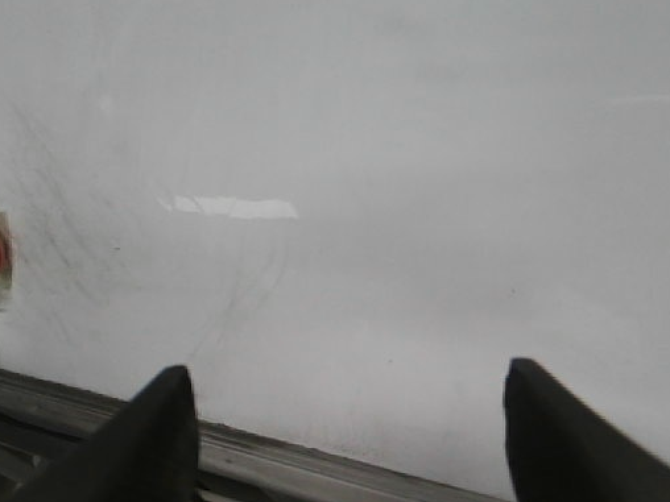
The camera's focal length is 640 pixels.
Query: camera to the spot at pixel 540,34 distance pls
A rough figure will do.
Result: Its depth is about 20 centimeters.
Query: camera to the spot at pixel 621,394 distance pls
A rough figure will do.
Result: Its depth is about 21 centimeters.
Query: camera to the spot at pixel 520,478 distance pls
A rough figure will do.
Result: Its depth is about 11 centimeters.
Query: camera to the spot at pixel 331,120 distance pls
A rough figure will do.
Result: Its depth is about 24 centimeters.
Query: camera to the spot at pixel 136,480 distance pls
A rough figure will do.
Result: Its depth is about 8 centimeters.
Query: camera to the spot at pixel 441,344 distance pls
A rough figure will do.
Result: Its depth is about 23 centimeters.
